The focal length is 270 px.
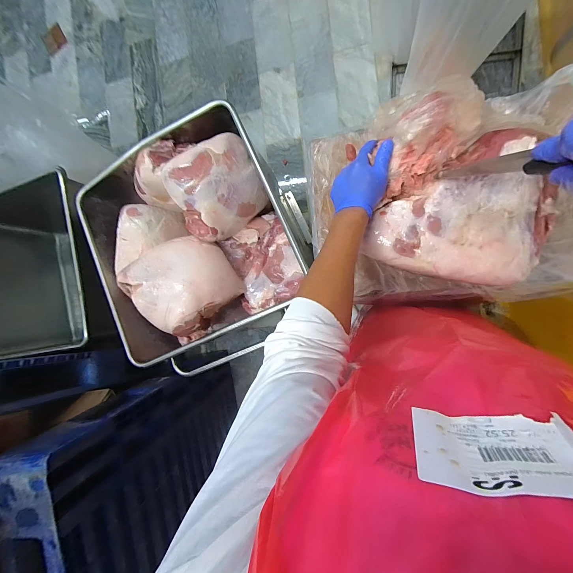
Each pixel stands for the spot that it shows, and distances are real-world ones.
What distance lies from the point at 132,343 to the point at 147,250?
319 mm

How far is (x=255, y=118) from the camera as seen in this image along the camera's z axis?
1417 millimetres

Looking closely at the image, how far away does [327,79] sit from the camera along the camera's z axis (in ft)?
4.376

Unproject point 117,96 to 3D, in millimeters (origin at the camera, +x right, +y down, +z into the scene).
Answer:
(-921, -1037, 1465)

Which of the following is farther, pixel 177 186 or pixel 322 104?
pixel 322 104

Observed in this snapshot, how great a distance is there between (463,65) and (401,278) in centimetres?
72.2

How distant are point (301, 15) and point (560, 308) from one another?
169.0cm

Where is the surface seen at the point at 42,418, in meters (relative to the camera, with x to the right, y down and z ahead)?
(-0.792, 0.426, 0.870)

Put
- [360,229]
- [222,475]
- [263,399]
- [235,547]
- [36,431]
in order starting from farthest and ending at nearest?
[36,431], [360,229], [263,399], [222,475], [235,547]

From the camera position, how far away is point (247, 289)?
2.960ft

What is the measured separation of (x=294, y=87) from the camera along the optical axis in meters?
1.371

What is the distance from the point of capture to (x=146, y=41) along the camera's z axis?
1467 mm

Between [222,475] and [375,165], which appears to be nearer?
[222,475]

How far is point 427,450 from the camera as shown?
0.161 meters

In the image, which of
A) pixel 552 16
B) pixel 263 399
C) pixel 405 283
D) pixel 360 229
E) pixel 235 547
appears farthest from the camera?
pixel 552 16

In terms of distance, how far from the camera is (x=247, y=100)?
1.414 metres

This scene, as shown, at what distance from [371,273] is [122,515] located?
92.0cm

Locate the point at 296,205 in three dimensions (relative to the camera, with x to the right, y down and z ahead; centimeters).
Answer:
(4.6, -35.4, 117.2)

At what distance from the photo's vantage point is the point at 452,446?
16.3cm

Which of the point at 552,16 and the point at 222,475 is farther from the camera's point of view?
the point at 552,16

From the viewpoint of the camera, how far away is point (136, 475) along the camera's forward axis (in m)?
0.791

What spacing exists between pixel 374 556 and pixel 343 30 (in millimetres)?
1817

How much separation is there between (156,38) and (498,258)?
195.2 centimetres
